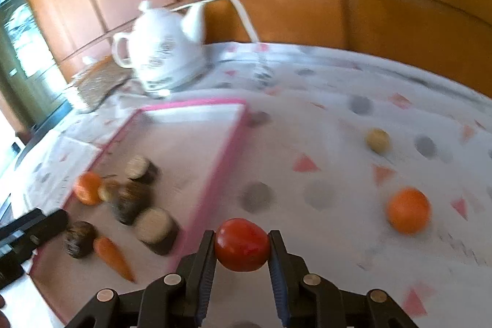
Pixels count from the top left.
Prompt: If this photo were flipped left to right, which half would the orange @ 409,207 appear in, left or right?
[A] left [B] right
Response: [A] left

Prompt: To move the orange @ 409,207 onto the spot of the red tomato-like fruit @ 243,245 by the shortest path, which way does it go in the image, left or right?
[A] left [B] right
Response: [A] left

